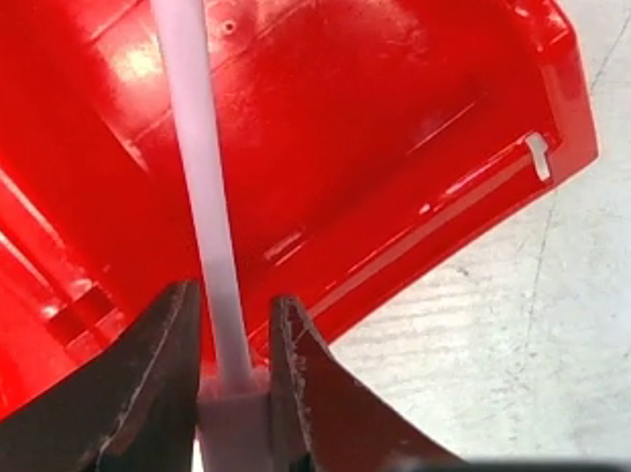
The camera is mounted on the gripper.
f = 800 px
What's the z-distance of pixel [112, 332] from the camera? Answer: about 18.0 centimeters
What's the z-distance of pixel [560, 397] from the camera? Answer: about 26.7 centimeters
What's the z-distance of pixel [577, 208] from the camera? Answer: about 25.1 centimeters
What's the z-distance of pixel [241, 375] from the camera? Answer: about 14.4 centimeters
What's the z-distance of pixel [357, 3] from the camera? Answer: about 23.3 centimeters
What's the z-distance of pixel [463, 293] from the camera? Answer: about 25.9 centimeters
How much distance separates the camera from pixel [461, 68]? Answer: about 23.7 centimeters
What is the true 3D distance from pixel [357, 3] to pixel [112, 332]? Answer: about 11.9 centimeters
